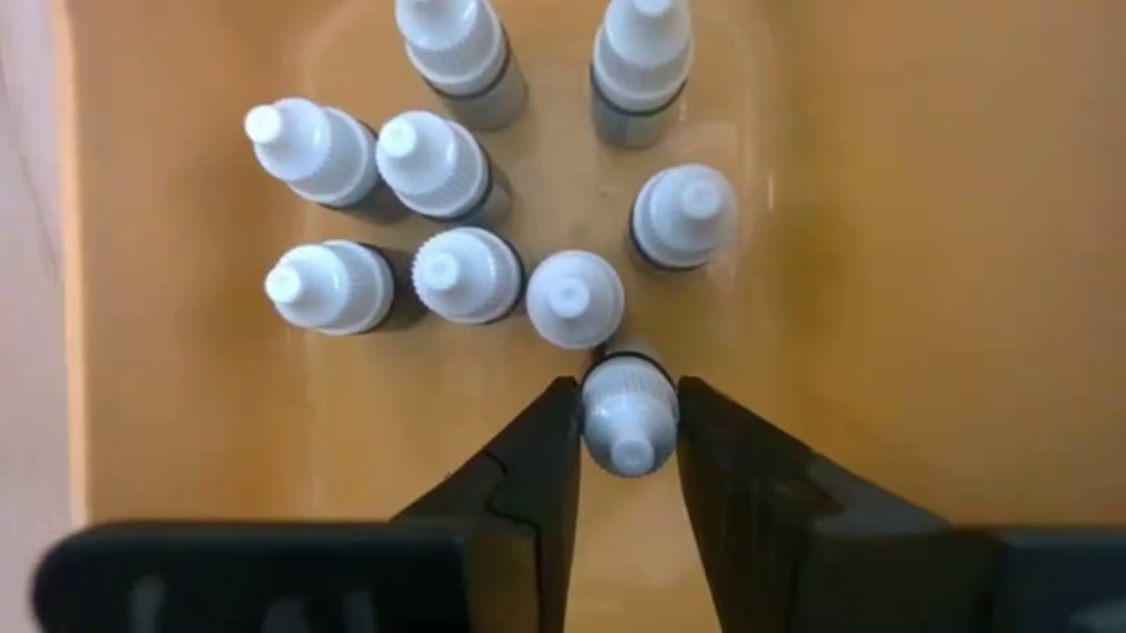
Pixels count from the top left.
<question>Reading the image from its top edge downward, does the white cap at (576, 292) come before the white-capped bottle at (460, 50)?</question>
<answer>No</answer>
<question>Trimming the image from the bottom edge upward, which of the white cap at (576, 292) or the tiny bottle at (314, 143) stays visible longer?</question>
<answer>The tiny bottle</answer>
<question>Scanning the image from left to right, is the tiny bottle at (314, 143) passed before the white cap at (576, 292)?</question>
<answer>Yes</answer>
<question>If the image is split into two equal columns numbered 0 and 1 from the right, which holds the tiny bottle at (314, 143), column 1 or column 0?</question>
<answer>Column 1</answer>
